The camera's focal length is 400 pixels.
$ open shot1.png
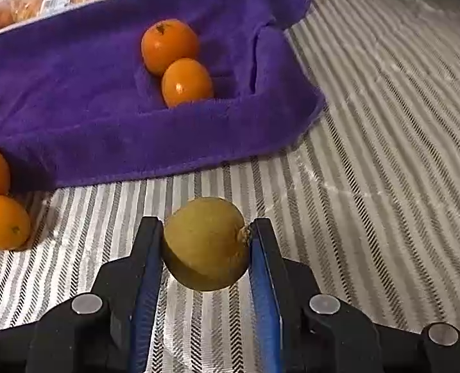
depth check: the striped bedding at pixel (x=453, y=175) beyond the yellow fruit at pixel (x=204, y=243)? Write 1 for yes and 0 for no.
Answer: 1
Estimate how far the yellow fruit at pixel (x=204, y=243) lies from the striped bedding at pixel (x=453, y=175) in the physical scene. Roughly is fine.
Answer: 14 cm
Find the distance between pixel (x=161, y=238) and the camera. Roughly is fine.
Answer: 11 cm
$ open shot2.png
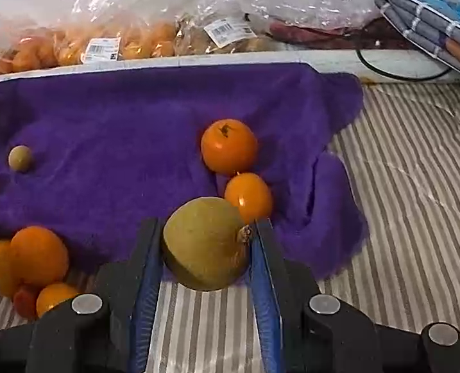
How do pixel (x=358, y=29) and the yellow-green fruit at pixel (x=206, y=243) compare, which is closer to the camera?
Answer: The yellow-green fruit at pixel (x=206, y=243)
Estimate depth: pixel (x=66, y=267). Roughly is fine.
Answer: 23 cm
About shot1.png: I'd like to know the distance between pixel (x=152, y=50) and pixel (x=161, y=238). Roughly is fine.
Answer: 19 cm
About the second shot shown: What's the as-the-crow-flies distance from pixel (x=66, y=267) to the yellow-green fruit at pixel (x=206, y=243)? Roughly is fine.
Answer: 16 cm
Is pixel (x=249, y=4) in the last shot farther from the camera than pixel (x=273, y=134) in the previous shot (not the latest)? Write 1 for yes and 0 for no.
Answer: 1
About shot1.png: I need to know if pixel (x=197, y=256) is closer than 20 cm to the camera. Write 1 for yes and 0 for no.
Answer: 1
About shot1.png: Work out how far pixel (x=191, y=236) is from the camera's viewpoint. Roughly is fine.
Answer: 11 cm
